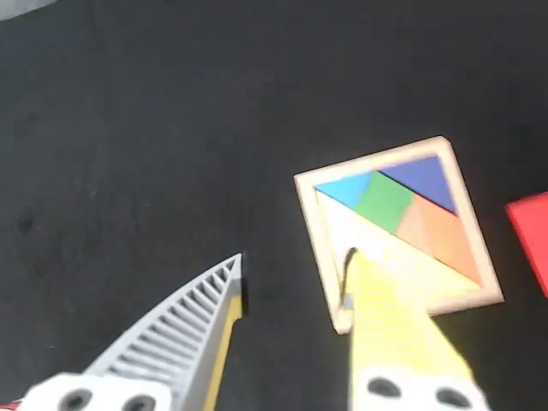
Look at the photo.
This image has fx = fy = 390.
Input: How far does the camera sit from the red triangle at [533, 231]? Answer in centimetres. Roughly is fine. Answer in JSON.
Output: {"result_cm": 28}
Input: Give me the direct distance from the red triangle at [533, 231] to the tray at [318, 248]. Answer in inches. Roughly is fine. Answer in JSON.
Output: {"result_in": 6}
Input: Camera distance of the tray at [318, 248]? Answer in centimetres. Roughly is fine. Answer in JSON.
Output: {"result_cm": 30}
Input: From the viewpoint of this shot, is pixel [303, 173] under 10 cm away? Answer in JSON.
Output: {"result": false}
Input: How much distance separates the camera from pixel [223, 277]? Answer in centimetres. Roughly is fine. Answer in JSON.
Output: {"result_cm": 12}
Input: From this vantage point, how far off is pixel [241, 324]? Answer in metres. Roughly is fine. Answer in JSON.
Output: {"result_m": 0.30}
